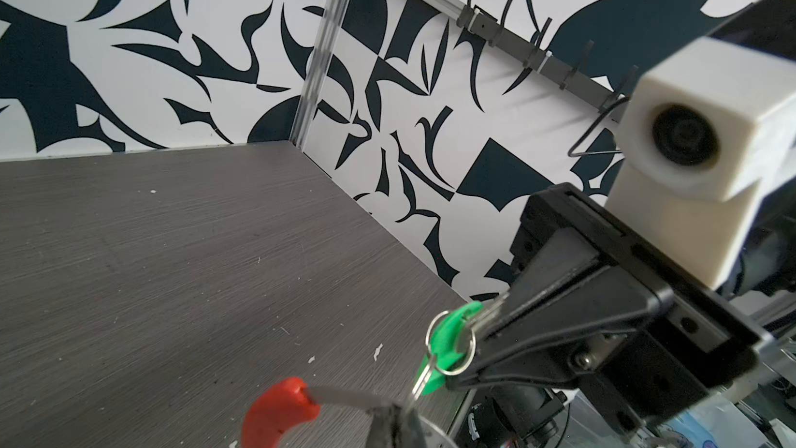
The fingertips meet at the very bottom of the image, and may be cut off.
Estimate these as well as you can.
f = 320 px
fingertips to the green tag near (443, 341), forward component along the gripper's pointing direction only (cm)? 3.4 centimetres
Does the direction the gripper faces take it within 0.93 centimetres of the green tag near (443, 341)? no
